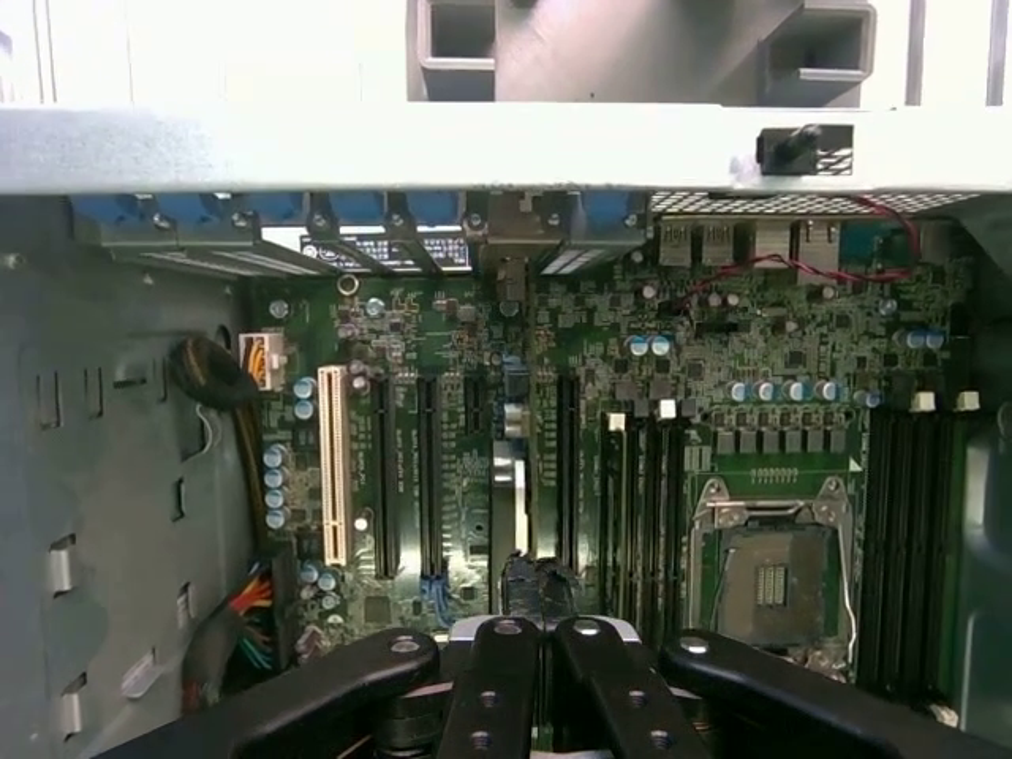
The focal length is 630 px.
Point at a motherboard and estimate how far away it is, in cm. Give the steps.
Position in the image: (655, 419)
Opposite edges: (265, 442), (902, 449)
Apparent size = √((902 - 265)² + (449 - 442)²) = 637 px
True size ≈ 28.7 cm
Distance = focal length × true size / apparent size = 630 × 28.7 / 637 = 28.4 cm
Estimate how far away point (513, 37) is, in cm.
27.6
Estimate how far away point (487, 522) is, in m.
0.281
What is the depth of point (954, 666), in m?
0.292
